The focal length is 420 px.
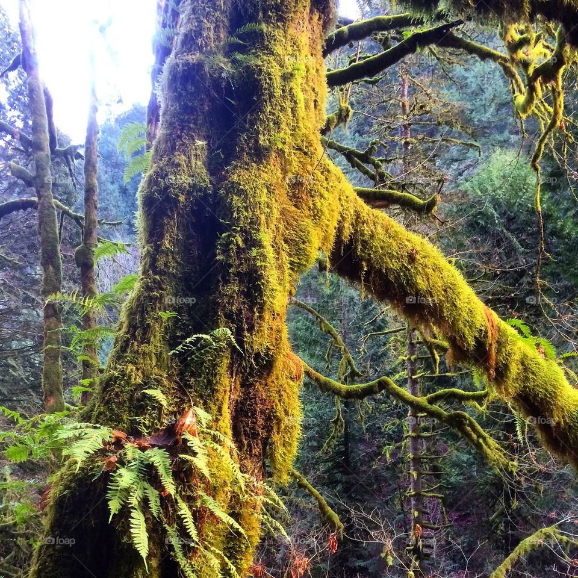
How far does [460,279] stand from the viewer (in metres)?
2.80

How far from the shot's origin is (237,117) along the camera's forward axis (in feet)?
6.59

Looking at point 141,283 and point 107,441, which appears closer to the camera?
point 107,441

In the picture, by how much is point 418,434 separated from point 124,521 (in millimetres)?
7679

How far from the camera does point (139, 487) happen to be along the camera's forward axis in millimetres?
1270

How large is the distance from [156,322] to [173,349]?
0.13 meters

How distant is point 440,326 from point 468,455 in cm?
1190

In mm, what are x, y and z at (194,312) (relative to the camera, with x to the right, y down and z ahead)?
(-397, 100, 1750)

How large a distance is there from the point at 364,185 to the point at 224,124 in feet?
48.8

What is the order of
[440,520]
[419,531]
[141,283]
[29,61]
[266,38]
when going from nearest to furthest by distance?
1. [141,283]
2. [266,38]
3. [29,61]
4. [419,531]
5. [440,520]

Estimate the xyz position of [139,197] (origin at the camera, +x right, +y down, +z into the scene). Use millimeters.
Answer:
(-678, -415, 1890)

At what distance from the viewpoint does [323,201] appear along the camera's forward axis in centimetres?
223

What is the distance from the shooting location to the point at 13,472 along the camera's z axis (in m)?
7.80

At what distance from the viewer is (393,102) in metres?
9.94

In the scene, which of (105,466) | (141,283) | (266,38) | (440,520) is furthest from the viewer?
(440,520)

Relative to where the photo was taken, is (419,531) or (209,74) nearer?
(209,74)

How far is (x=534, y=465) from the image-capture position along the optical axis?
21.4 feet

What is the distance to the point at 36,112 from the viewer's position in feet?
17.4

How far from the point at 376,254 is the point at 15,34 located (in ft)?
39.2

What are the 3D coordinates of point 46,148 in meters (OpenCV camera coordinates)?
(-3.13, -1.81, 5.35)

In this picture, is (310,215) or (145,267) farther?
(310,215)

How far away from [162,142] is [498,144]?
1704 centimetres

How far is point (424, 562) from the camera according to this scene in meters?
12.2
